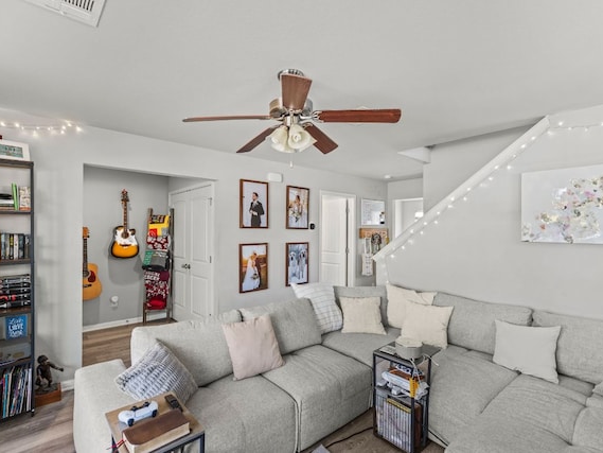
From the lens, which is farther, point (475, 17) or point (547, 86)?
point (547, 86)

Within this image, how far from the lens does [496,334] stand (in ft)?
8.27

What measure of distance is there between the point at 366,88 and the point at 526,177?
1.78 meters

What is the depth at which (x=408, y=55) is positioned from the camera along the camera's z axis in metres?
1.72

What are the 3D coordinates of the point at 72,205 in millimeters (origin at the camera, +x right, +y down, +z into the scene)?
(-2125, -195, 2739)

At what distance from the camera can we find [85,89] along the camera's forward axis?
2.07 meters

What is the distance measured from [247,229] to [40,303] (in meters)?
2.24

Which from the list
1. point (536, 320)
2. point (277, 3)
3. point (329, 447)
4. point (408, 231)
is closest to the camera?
point (277, 3)

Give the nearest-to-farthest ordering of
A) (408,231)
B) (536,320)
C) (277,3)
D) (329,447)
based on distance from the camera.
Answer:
1. (277,3)
2. (329,447)
3. (536,320)
4. (408,231)

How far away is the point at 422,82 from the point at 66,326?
3.55 meters

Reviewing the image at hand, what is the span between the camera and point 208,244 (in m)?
3.93

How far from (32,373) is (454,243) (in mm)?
3945

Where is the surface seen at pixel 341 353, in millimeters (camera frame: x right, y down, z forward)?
(330, 1065, 2583)

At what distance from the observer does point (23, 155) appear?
234cm

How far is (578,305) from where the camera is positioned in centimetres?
258

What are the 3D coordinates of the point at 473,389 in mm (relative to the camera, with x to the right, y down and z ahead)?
(1123, 1075, 2075)

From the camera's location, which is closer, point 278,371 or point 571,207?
point 278,371

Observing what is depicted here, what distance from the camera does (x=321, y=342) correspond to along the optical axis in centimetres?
276

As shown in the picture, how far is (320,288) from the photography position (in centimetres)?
311

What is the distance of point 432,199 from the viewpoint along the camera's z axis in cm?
381

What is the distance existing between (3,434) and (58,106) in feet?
8.01

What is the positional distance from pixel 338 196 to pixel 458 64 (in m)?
3.60

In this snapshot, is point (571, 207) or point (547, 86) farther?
point (571, 207)
